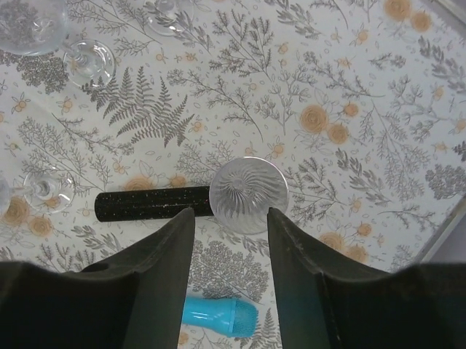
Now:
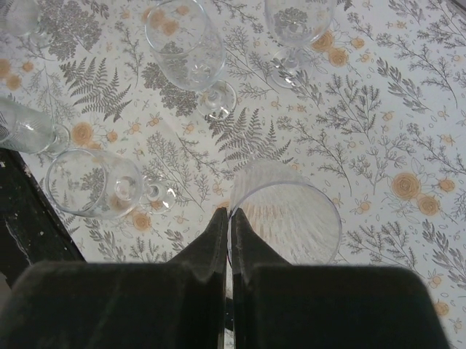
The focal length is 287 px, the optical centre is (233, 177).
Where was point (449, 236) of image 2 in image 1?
[361, 160]
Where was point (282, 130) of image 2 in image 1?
[176, 86]
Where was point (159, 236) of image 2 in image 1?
[67, 236]
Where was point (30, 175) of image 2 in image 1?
out of view
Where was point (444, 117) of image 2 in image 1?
[337, 39]
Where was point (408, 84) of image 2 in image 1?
[297, 10]
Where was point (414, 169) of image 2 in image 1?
[319, 100]
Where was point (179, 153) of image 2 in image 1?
[63, 136]
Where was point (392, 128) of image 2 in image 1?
[289, 61]
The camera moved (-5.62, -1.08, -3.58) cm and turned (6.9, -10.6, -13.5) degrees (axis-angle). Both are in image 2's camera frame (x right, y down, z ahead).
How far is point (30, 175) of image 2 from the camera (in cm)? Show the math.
Same point in image 1: out of view, so can't triangulate
Estimated depth ≈ 50.2 cm
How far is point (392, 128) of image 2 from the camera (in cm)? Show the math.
Same point in image 1: (289, 61)
Lens distortion: small
With the camera's turn undone = (289, 61) rotated by (-6.9, 10.6, 13.5) degrees = (366, 116)
Disparity in x = 366 - 392 = -26 px
Pixels from centre = 366 - 233 = 133 px
Depth = (focal length × move right - pixels from centre × move ahead) / disparity = (287 × (-5.62) - 133 × (-3.58)) / (-26) = (-1612.94 - (-476.14)) / (-26) = -1136.8 / (-26) = 43.7 cm
